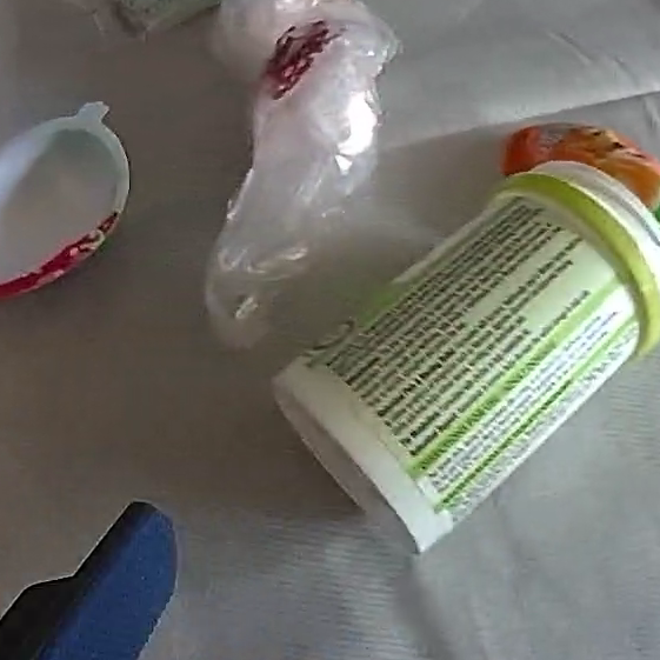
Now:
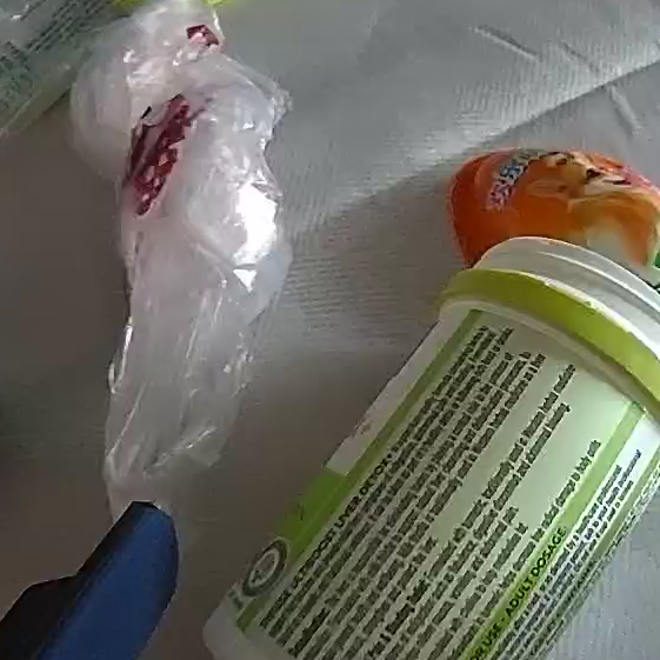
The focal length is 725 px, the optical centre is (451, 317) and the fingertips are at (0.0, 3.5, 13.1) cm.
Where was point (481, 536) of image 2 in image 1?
[497, 329]
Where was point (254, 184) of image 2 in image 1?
[364, 98]
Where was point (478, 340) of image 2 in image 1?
[516, 212]
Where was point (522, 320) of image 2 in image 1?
[551, 204]
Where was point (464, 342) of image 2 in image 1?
[506, 214]
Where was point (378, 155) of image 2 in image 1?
[454, 108]
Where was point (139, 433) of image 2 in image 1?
[248, 243]
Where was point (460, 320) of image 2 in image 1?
[505, 203]
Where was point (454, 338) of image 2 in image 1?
[499, 211]
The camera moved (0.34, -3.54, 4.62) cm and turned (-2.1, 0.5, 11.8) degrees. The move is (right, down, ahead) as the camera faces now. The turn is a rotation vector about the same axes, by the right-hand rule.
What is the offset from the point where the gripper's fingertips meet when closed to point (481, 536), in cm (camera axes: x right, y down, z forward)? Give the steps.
In image 1: (497, 329)
Lens distortion: small
Corrected for the turn = (497, 329) rotated by (2.1, -0.5, -11.8) degrees = (489, 294)
Parallax in y = 294 - 536 = -242 px
Pixels from centre = 294 - 317 = -23 px
Depth = (focal length * move down - pixels from centre * move ahead) / parallax = (725 * (-3.54) - (-23) * 4.62) / (-242) = (-2566.5 - (-106.26)) / (-242) = -2460.24 / (-242) = 10.2 cm
Right of the camera = (x - centre x) * depth / focal length = (481 - 451) * 10.2 / 725 = 0.4 cm
Down from the camera = (y - centre y) * depth / focal length = (536 - 317) * 10.2 / 725 = 3.1 cm
From the fingertips = (right, down, depth) - fingertips = (0.4, 3.1, 10.2) - (0.0, 3.5, 13.1) = (0.4, -0.4, -2.9) cm
Would closing now pinch that exact spot? maybe
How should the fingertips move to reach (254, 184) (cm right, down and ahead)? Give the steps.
In image 1: (364, 98)
Lens distortion: small
Corrected for the turn = (364, 98) rotated by (2.1, -0.5, -11.8) degrees = (310, 92)
Parallax in y = 92 - 184 = -92 px
Pixels from centre = 92 - 317 = -225 px
Depth = (focal length * move down - pixels from centre * move ahead) / parallax = (725 * (-3.54) - (-225) * 4.62) / (-92) = (-2566.5 - (-1039.5)) / (-92) = -1527 / (-92) = 16.6 cm
Right of the camera ≈ -4.7 cm
Down from the camera ≈ -3.2 cm
From the fingertips = (right, down, depth) - fingertips = (-4.7, -3.2, 16.6) - (0.0, 3.5, 13.1) = (-4.7, -6.7, 3.5) cm
Would closing now pinch that exact spot? no
